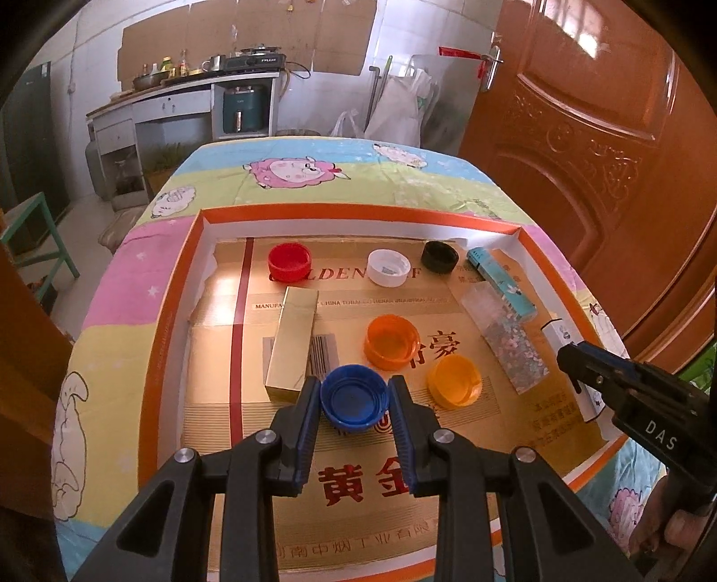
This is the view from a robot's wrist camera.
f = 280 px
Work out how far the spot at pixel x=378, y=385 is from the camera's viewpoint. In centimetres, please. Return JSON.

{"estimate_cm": 12.2}

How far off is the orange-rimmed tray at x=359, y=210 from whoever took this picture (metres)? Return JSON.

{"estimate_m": 0.205}

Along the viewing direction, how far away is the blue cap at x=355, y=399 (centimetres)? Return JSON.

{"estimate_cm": 12.1}

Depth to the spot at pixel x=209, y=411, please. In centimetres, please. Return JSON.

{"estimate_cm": 11.8}

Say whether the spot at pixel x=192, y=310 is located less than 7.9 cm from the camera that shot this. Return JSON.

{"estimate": false}

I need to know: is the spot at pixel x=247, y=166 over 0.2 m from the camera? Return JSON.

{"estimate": true}

